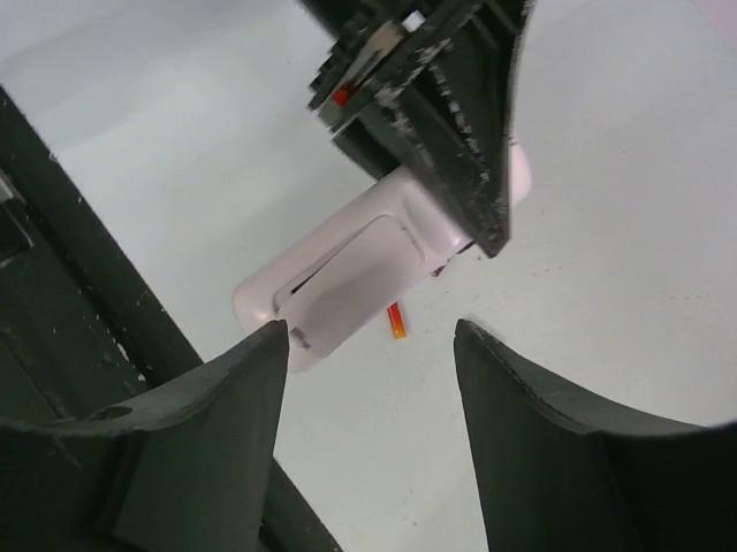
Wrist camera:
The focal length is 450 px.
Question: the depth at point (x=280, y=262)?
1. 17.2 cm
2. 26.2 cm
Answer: 1. 17.2 cm

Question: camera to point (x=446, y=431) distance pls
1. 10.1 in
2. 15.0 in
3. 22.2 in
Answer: 2. 15.0 in

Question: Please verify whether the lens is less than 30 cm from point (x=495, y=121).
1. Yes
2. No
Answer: 1. Yes

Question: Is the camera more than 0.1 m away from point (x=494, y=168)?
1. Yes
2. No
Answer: 1. Yes

